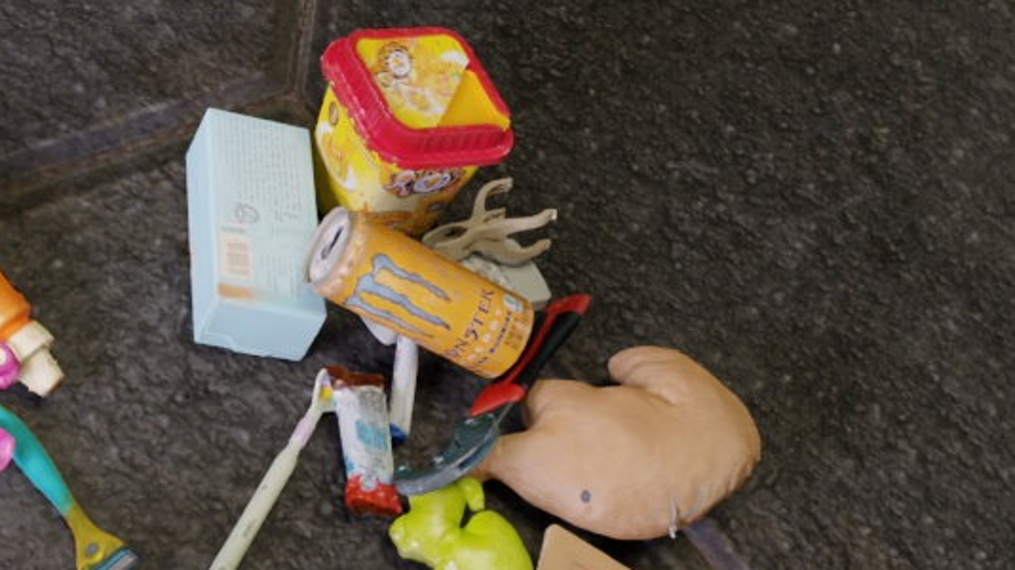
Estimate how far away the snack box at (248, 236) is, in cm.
115.3
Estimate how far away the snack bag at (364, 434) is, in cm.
108.8
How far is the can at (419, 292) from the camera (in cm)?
111.2
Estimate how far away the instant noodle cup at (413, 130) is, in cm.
119.4
